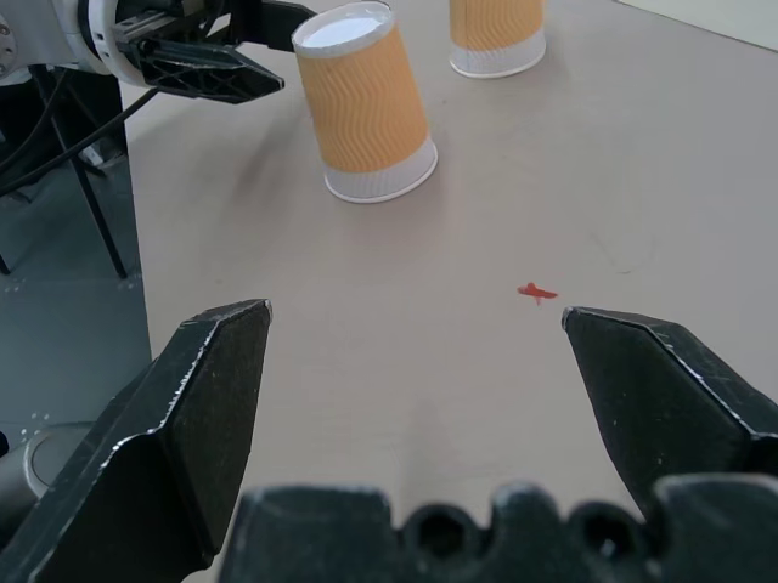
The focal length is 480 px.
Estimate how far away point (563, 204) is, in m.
0.242
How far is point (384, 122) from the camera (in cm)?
24.9
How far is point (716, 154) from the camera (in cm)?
24.1
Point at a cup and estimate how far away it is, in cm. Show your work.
Location: (379, 152)
Endpoints: (313, 118), (415, 87)
Size in the image = sqrt((415 - 313)^2 + (118 - 87)^2) = 107 px
True size: about 5.6 cm
Distance = focal length * true size / size in the image = 480 * 5.6 / 107 = 25.1 cm
